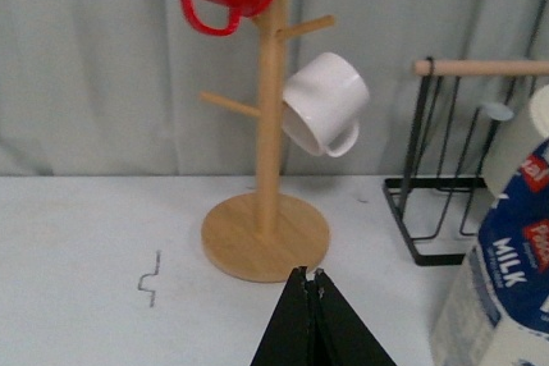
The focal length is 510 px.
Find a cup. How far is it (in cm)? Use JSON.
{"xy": [324, 94], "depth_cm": 43.2}
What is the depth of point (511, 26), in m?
0.50
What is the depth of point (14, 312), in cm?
42.7
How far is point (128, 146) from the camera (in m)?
0.57
